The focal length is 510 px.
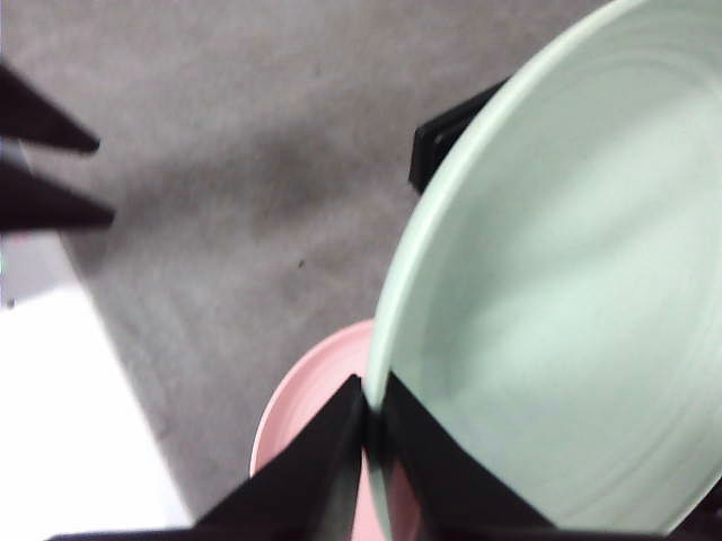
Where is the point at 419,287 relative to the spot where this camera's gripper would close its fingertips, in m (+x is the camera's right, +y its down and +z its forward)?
(0.013, -0.024, 0.027)

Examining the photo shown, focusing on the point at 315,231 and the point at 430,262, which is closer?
the point at 430,262

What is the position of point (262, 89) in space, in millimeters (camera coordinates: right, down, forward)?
(-95, -159, 450)

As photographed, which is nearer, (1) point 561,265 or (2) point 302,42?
(1) point 561,265

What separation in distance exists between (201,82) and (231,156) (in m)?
0.08

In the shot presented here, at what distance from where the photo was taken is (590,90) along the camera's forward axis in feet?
0.49

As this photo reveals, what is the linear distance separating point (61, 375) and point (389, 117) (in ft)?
1.08

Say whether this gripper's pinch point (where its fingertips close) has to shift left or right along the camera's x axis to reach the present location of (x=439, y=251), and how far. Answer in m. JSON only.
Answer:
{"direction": "right", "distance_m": 0.019}

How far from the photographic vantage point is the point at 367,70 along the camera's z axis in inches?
17.87

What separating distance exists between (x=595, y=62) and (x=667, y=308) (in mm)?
113

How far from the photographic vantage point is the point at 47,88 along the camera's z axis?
45.5cm

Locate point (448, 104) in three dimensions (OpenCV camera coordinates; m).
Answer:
(0.068, -0.143, 0.441)

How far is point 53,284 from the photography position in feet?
1.31

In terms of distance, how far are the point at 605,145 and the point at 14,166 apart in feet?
0.65

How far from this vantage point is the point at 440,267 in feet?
0.51

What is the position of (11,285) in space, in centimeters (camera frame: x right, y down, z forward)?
(-28.1, 1.3, 40.0)

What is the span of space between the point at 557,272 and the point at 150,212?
34.5 centimetres

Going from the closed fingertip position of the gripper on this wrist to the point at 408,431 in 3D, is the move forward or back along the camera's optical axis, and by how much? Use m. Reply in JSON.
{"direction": "back", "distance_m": 0.032}

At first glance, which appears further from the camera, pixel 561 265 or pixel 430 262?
pixel 561 265

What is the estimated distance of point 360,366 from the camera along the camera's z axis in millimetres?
359

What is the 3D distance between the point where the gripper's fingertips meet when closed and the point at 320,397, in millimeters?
241

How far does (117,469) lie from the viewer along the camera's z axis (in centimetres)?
35.7

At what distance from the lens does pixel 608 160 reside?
6.63 inches

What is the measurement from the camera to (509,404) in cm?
19.2

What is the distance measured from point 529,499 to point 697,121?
15.1cm

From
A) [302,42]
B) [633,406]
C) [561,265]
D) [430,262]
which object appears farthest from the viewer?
[302,42]

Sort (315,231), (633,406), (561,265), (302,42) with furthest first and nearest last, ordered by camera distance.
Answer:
(302,42) > (315,231) > (633,406) > (561,265)
